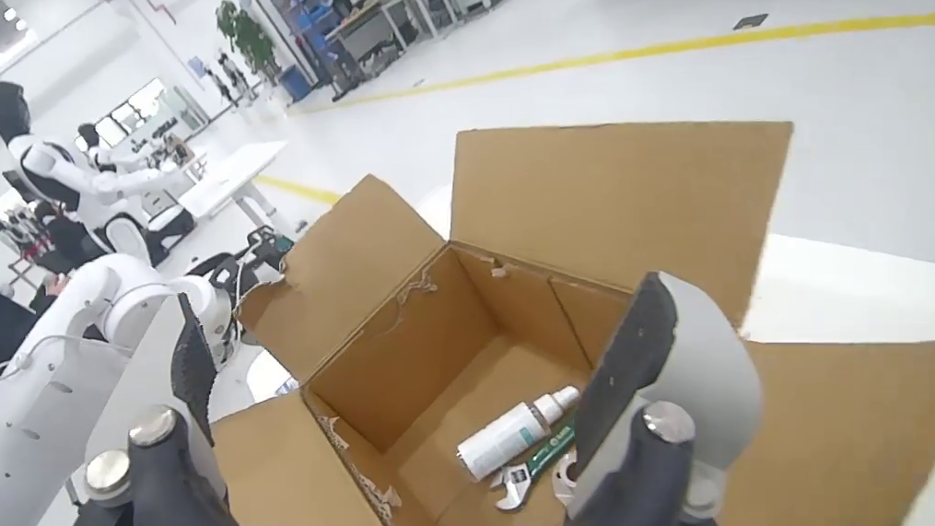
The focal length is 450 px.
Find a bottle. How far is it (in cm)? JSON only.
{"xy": [513, 429], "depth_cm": 43.8}
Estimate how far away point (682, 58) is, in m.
1.998
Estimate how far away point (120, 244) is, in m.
2.198
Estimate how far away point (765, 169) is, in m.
0.238
